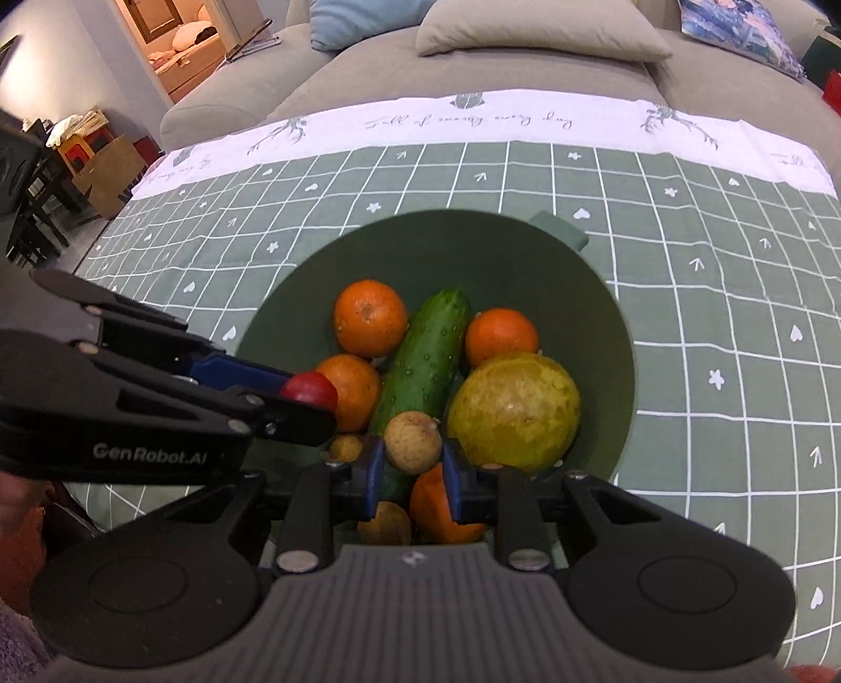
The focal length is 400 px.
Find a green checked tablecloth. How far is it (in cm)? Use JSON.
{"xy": [736, 293], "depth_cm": 22.3}
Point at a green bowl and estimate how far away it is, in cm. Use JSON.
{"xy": [525, 252], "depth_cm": 20.2}
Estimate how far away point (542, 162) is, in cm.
34.1
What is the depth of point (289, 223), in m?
0.371
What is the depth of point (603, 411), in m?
0.159
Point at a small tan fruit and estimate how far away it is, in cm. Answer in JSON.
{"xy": [412, 441], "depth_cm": 14.2}
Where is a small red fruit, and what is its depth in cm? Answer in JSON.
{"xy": [309, 389], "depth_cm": 16.9}
